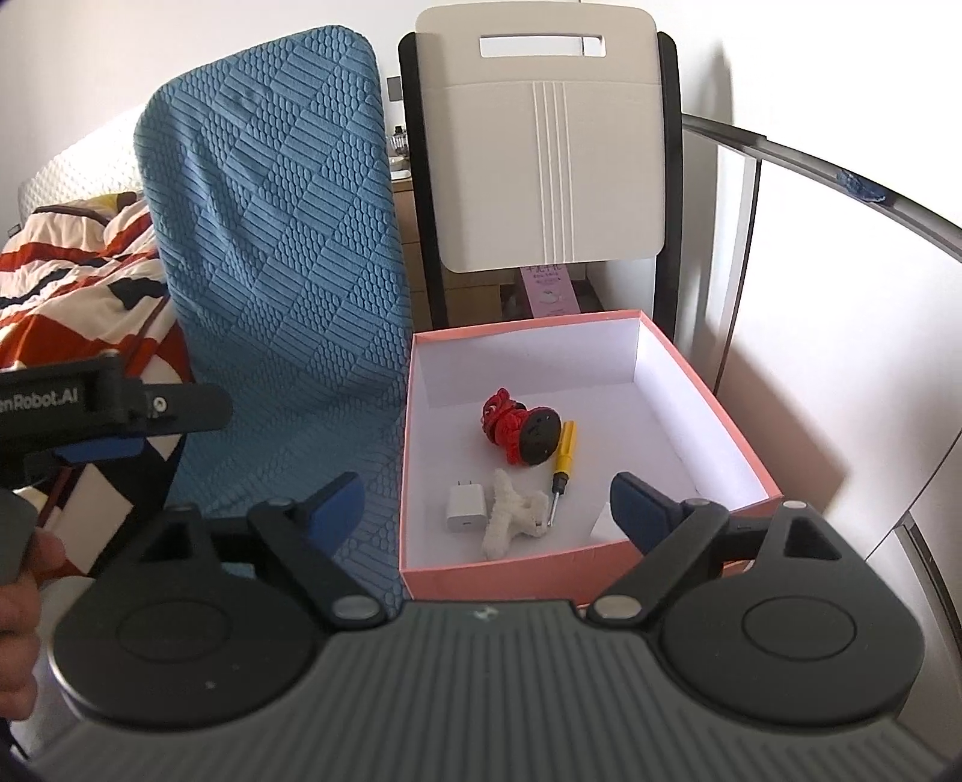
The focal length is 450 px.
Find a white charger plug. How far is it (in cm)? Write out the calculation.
Pixel: (465, 509)
Edges: (445, 509), (485, 504)
Span in pixels = sqrt((485 - 445)^2 + (509 - 504)^2) = 40 px
True span: about 4.3 cm
Depth = focal length * true span / span in pixels = 450 * 4.3 / 40 = 48.4 cm
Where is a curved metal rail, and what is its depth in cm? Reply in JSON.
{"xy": [808, 160], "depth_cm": 34.0}
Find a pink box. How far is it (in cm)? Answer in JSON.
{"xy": [716, 415], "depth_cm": 43.2}
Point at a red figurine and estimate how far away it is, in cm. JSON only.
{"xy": [520, 431], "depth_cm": 50.5}
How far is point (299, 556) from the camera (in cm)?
6.9
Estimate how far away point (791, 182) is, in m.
0.387
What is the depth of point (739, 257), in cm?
52.5
